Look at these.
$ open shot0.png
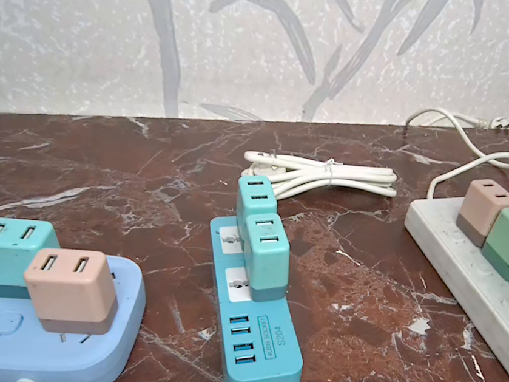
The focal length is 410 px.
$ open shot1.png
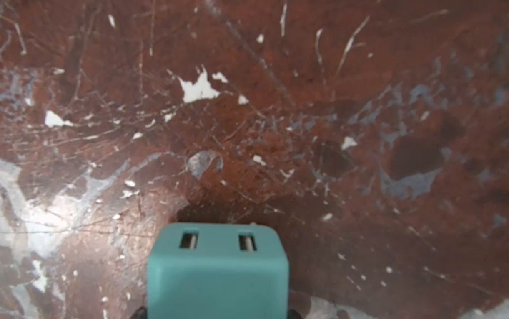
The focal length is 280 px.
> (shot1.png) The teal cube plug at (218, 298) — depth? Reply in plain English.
Its depth is about 7.8 cm.
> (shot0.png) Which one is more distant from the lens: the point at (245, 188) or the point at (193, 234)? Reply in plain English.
The point at (193, 234) is more distant.
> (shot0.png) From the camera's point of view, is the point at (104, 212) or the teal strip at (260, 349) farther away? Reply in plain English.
That's the point at (104, 212).
